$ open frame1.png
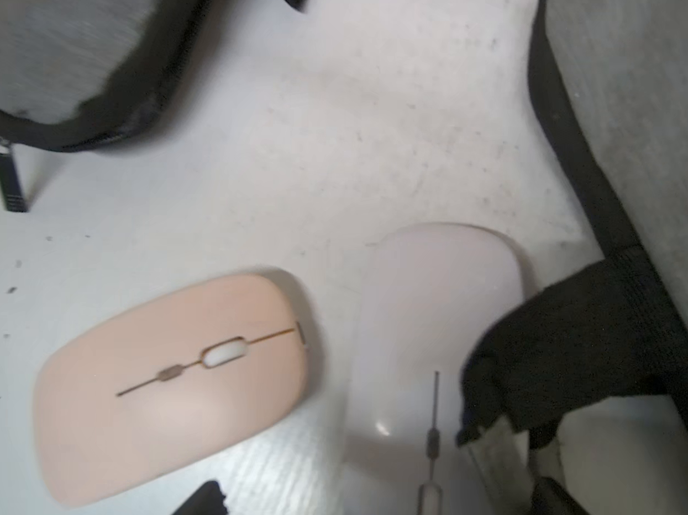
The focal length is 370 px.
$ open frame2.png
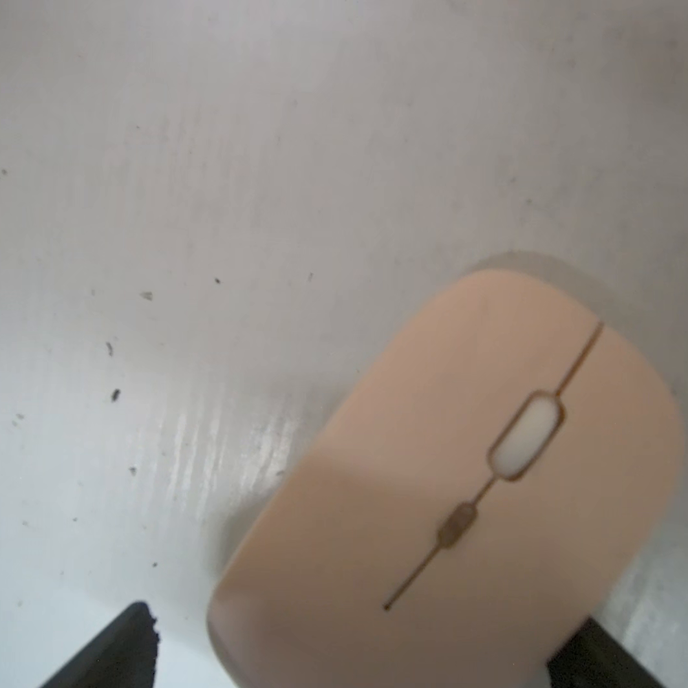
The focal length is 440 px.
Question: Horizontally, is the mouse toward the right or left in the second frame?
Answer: right

